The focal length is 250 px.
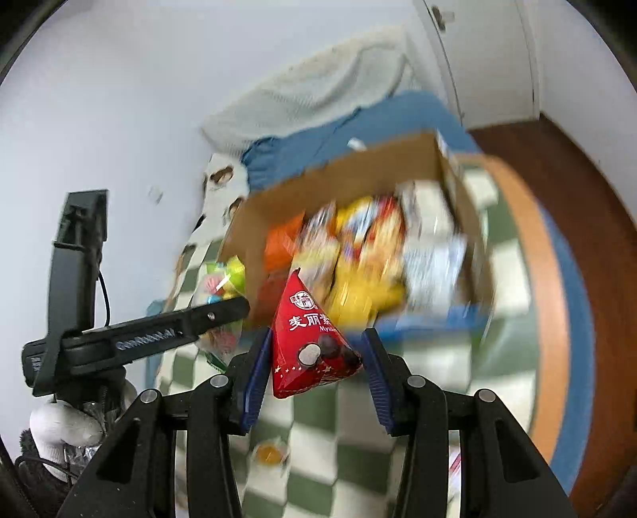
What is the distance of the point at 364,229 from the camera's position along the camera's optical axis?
1.044 feet

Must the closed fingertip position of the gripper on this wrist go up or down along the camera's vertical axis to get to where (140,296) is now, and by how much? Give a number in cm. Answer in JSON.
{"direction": "down", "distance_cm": 9.9}

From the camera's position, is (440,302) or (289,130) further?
(289,130)

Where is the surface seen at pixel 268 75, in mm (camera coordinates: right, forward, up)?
(-313, 1253, 1300)

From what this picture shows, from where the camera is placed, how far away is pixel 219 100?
1377 mm

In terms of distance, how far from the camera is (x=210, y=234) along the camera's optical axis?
1.275 m

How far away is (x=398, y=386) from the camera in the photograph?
0.255 ft

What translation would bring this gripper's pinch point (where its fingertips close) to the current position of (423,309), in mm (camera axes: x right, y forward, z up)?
(112, 110, -5)

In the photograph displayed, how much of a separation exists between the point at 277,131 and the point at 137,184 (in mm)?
1010

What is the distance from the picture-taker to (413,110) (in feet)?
3.422

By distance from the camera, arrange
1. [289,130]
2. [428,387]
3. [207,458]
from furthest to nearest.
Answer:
[289,130], [428,387], [207,458]

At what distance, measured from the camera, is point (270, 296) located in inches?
14.87

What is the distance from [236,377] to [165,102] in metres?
1.905

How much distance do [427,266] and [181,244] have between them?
4.561 ft

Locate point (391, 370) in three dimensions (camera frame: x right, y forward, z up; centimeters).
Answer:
(2.9, 8.7, -3.9)

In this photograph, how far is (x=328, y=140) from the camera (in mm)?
1264

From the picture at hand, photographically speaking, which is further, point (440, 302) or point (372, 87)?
point (372, 87)

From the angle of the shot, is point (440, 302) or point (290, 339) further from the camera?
point (440, 302)

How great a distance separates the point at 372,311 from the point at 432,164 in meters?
0.232

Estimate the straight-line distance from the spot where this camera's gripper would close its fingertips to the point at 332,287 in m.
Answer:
0.174

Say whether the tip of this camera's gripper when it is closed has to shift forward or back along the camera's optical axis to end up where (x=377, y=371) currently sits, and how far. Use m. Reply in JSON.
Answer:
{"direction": "back", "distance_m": 0.040}

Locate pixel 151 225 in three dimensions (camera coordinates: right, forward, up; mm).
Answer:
(-893, 1110, 238)

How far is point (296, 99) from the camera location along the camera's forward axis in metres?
1.349

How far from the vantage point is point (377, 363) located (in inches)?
3.64

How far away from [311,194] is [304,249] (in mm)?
106

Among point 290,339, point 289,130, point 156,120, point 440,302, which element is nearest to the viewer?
point 290,339

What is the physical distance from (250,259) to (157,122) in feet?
4.905
